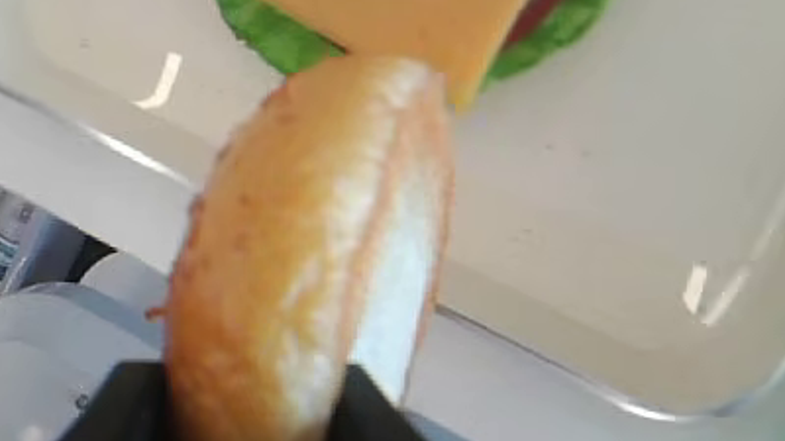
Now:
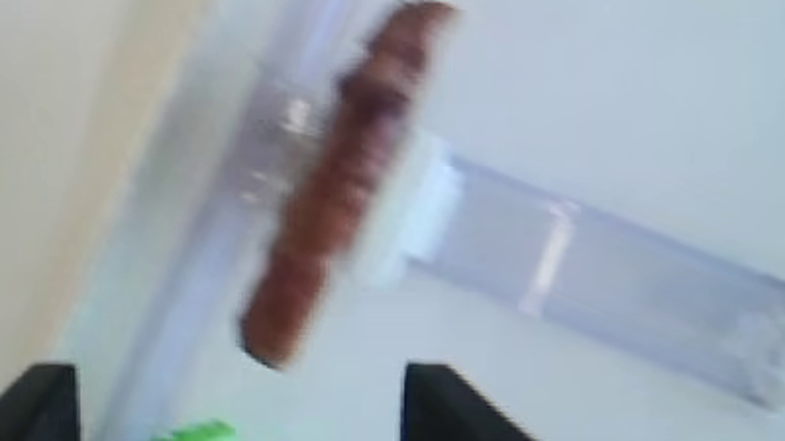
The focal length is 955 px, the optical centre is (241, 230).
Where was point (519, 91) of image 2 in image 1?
out of view
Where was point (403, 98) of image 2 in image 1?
out of view
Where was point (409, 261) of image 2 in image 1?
out of view
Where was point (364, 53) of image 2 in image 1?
out of view
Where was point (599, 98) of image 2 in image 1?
out of view
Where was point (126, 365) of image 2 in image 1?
out of view
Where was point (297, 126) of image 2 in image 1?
out of view
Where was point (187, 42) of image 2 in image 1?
out of view
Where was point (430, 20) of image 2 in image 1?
out of view
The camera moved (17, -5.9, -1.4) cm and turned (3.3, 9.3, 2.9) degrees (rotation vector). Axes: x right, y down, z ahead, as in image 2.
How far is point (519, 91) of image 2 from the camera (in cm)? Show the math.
Same point in image 1: out of view, so can't triangulate
Depth ~ 26.2 cm
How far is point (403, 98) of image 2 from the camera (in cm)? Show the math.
Same point in image 1: out of view, so can't triangulate
Depth ~ 17.9 cm
